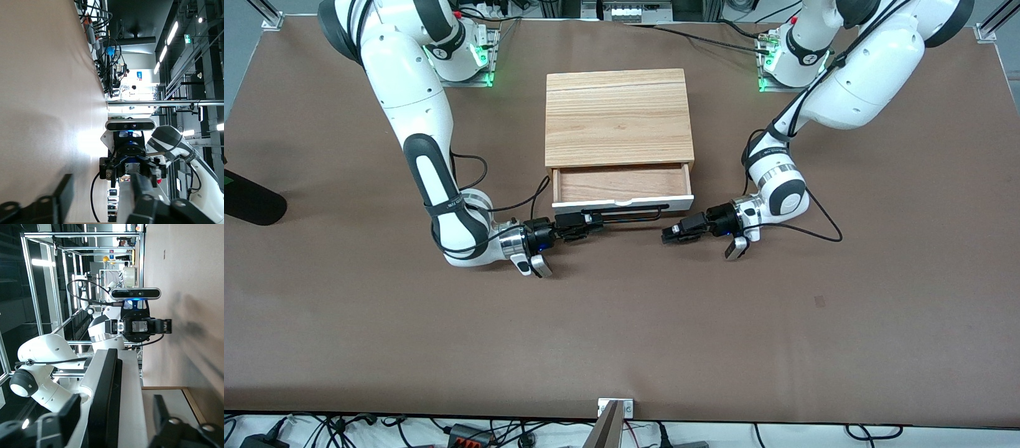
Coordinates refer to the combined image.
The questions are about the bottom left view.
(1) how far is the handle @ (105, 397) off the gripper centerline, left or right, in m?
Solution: Left by 0.012 m.
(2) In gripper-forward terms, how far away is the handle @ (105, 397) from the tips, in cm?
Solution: Roughly 0.8 cm.
